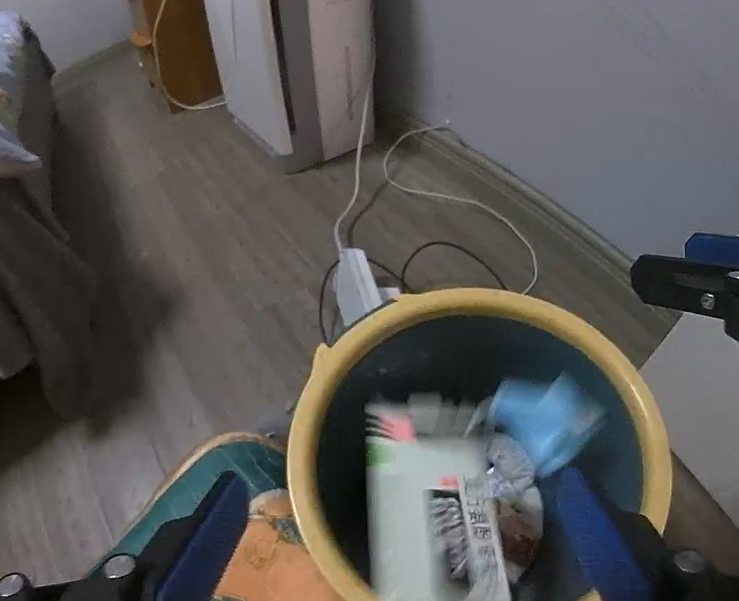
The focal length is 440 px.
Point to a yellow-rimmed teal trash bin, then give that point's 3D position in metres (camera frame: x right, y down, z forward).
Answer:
(307, 414), at (-0.041, 0.073, 0.274)

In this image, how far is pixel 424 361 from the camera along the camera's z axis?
35.8cm

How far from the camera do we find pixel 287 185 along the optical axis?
0.90m

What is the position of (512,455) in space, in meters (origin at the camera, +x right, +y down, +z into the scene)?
(0.146, 0.156, 0.410)

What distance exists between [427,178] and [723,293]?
81.8cm

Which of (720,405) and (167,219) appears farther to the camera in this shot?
(167,219)

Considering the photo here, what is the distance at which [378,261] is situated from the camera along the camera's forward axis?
734 millimetres

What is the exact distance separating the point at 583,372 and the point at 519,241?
1.568 feet

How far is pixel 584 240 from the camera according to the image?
26.36 inches

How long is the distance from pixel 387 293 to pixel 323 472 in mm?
400

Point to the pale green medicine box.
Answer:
[434, 528]

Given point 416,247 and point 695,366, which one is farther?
point 416,247

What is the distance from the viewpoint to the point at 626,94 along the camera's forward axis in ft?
1.56

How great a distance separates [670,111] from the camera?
43.0cm

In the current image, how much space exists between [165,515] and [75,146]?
1.51m

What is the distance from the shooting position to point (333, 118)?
881 mm

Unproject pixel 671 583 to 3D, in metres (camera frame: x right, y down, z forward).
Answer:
(0.058, 0.053, 0.055)

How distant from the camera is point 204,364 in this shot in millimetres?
621

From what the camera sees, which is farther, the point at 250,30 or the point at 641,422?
the point at 250,30
